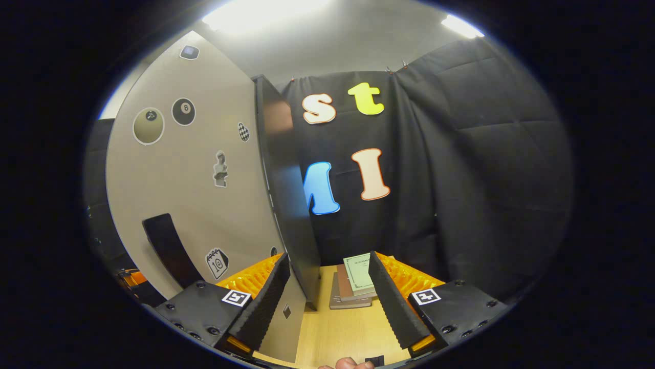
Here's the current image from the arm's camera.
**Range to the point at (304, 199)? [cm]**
66 cm

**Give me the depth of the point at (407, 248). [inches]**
35 in

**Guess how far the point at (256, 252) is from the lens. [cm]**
27 cm

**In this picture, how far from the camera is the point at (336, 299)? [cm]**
53 cm

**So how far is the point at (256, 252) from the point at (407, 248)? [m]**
0.92 m

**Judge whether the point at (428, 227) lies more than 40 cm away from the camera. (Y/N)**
Y

